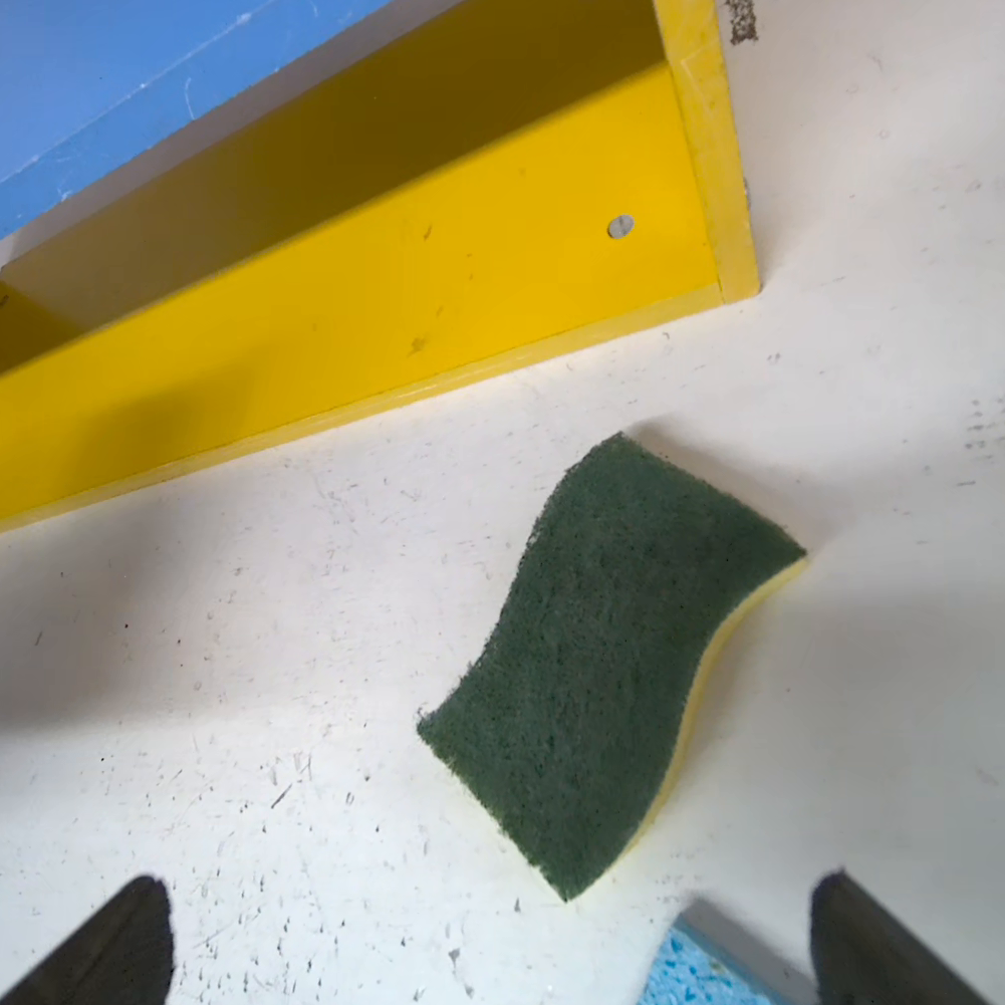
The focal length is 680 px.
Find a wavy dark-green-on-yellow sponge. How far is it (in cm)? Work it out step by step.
Location: (651, 559)
Edge pixels: (501, 825), (704, 483)
Size in the image = sqrt((704 - 501)^2 + (825 - 483)^2) = 398 px
Actual size ≈ 10.9 cm
Distance from the camera = focal length * actual size / size in the image = 680 * 10.9 / 398 = 18.6 cm
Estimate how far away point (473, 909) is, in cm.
21.2
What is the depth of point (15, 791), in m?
0.325
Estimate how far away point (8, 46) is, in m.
0.216
